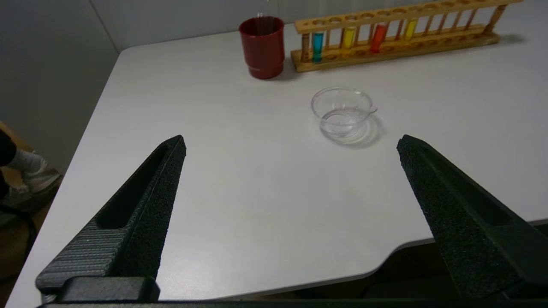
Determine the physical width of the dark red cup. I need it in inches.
2.8 in
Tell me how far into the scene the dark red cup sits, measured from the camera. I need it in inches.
18.6 in
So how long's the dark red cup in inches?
4.4 in
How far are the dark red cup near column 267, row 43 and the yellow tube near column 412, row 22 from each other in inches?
10.6 in
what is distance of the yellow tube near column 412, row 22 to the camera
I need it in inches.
19.6 in
